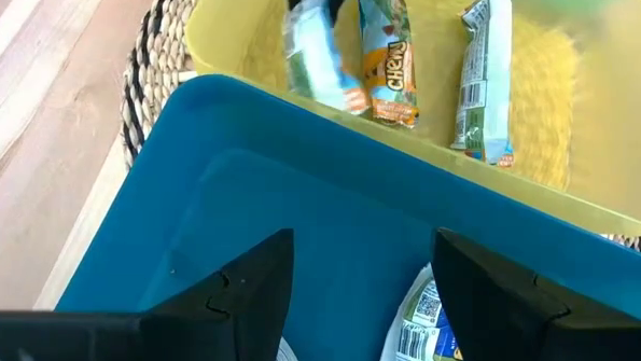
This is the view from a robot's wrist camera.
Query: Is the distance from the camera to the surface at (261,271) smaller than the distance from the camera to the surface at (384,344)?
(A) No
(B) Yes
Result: B
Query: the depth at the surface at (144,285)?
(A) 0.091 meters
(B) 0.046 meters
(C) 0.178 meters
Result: C
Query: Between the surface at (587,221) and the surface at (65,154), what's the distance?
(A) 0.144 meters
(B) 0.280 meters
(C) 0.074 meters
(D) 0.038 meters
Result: B
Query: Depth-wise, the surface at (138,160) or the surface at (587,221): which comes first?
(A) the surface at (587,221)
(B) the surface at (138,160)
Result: B
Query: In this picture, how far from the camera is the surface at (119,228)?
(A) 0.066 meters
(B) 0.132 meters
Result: B
